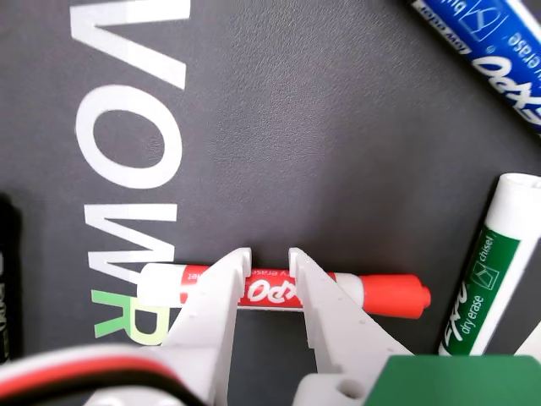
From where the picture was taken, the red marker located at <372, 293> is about 0.100 m away.
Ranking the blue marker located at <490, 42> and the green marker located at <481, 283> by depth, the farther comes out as the green marker.
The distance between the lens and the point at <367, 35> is 0.072 m.
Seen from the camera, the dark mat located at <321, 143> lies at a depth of 0.086 m.
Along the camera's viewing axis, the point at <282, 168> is 0.090 m out.
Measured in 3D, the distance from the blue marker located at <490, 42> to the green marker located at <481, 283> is 0.100 m.
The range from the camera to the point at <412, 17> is 0.070 m.
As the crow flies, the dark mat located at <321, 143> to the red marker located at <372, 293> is 0.075 m.
